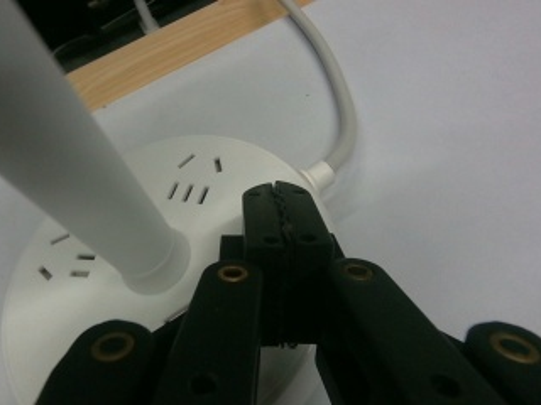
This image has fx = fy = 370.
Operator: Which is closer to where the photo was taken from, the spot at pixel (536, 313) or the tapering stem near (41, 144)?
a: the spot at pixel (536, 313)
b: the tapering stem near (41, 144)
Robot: b
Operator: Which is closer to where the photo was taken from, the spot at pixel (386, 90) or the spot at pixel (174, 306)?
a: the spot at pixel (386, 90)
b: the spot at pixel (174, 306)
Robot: b
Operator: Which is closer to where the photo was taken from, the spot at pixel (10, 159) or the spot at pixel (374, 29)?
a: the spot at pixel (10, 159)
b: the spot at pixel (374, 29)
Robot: a
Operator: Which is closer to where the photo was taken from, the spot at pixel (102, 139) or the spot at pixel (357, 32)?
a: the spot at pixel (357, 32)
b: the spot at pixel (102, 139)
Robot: b
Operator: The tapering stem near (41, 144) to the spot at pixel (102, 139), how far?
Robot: 0.6 inches.
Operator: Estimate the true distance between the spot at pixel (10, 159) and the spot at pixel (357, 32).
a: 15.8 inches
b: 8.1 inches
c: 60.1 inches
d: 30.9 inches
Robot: b
